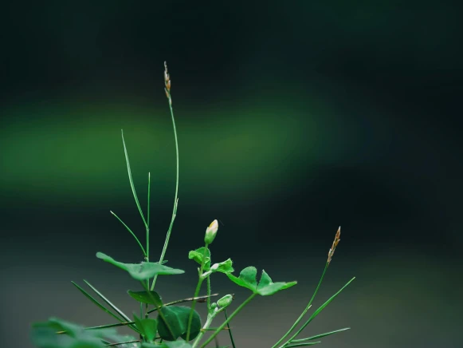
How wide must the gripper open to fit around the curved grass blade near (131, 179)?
about 0.1 cm
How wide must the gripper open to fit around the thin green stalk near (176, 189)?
about 0.1 cm
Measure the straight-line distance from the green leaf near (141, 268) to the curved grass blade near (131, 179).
about 4.2 cm
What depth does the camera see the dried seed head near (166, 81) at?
about 21.3 cm
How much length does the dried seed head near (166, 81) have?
about 1.3 cm
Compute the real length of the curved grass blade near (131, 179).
about 3.0 cm
